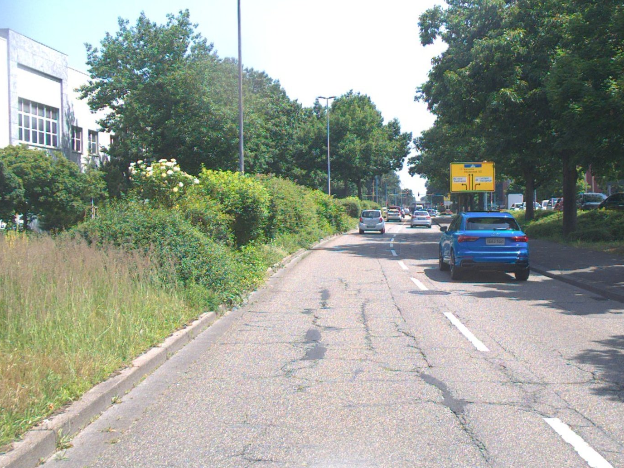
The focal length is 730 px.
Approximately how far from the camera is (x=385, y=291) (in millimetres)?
14164

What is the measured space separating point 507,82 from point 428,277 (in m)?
10.4

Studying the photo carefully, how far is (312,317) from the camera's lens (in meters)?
10.6

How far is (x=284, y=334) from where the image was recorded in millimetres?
9201

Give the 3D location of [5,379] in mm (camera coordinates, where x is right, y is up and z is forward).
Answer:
(-2079, -941, 5162)

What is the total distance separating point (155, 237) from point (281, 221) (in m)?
13.9

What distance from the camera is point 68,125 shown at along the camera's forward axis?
193 feet

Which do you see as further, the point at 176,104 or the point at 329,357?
the point at 176,104

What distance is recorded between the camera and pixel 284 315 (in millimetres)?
10882

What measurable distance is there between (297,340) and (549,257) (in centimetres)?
1508

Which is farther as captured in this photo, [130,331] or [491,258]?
[491,258]

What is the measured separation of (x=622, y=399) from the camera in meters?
5.83

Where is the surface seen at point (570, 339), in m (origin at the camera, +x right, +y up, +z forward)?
(3.19, -1.24, 8.87)

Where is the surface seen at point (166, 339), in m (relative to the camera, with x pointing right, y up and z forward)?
(-1.57, -1.08, 8.08)

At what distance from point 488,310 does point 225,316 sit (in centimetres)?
412

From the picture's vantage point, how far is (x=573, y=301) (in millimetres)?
12713

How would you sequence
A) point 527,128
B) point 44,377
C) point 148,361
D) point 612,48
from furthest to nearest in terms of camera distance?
point 527,128 > point 612,48 > point 148,361 > point 44,377

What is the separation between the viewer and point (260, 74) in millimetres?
79711

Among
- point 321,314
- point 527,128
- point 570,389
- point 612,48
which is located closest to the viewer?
point 570,389

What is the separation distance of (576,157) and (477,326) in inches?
657

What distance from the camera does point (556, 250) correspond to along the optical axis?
24.4 metres

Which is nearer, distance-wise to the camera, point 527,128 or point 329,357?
point 329,357

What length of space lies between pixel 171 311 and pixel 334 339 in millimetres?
1944
